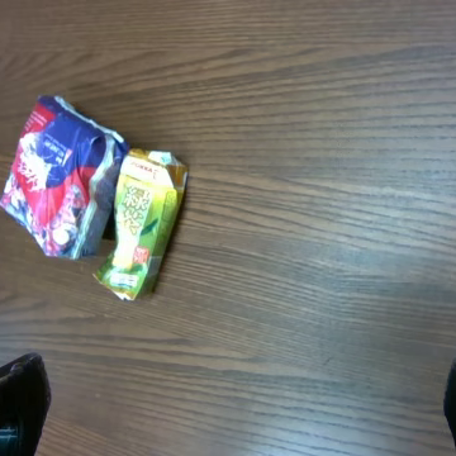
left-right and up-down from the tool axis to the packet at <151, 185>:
8.7 centimeters to the left; 5.2 centimeters down.
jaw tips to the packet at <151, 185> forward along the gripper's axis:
28.6 centimeters.
